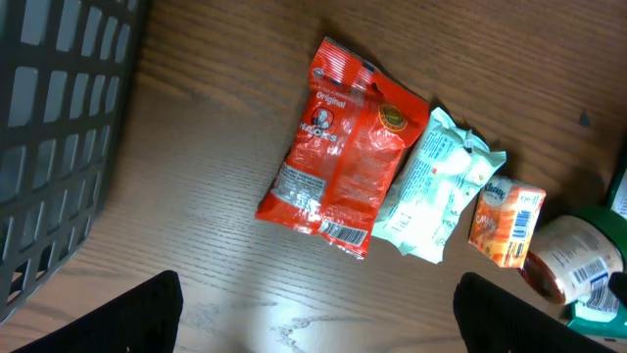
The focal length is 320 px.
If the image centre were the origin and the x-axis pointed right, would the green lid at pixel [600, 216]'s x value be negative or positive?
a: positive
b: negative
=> a
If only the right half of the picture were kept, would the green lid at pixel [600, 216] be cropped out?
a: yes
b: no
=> b
